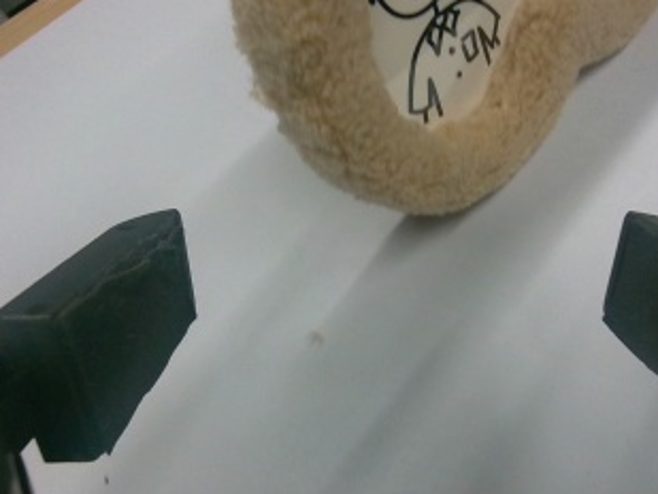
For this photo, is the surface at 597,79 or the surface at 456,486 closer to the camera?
The surface at 456,486.
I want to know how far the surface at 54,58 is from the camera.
Approx. 314 mm.
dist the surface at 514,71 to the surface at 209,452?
Approx. 163 mm.
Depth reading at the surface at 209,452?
Approx. 148 mm.
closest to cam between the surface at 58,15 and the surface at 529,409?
The surface at 529,409.
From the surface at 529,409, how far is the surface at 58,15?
Approx. 397 mm.
